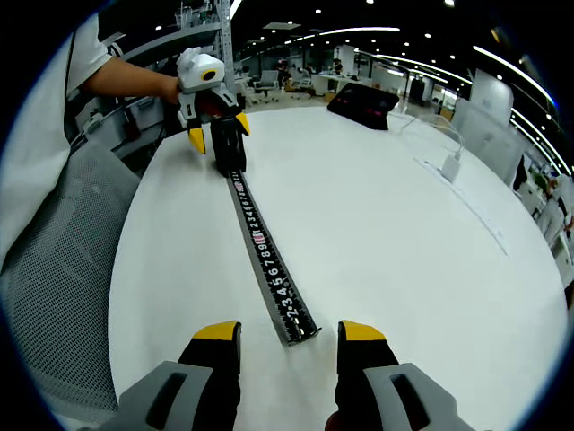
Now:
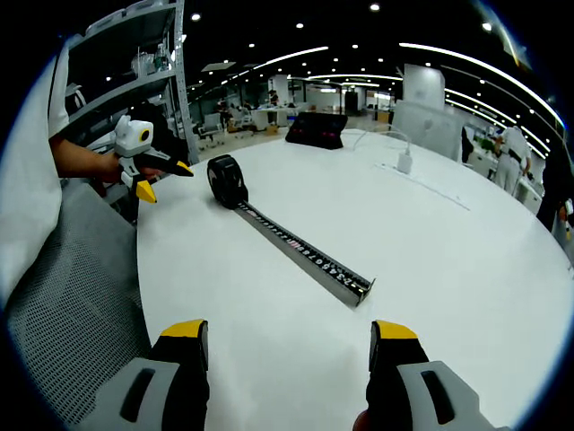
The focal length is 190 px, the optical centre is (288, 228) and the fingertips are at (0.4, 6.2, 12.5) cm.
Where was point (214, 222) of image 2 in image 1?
[202, 188]
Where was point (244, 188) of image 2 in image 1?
[243, 155]
